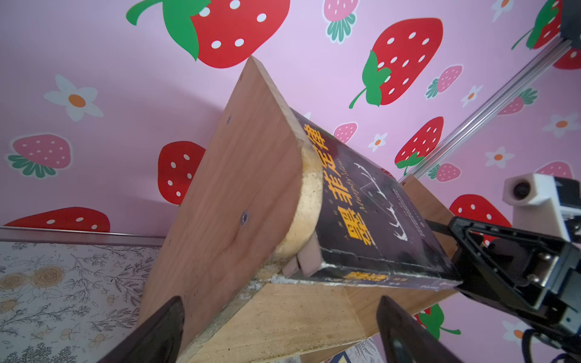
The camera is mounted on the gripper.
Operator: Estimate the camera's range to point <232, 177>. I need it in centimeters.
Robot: 16.6
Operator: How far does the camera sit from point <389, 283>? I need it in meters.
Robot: 0.141
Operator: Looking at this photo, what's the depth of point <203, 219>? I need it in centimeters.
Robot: 20.5
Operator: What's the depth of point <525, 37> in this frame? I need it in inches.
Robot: 20.4
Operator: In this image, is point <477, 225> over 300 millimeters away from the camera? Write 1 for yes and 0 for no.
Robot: 0
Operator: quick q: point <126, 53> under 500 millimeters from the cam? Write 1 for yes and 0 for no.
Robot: 1
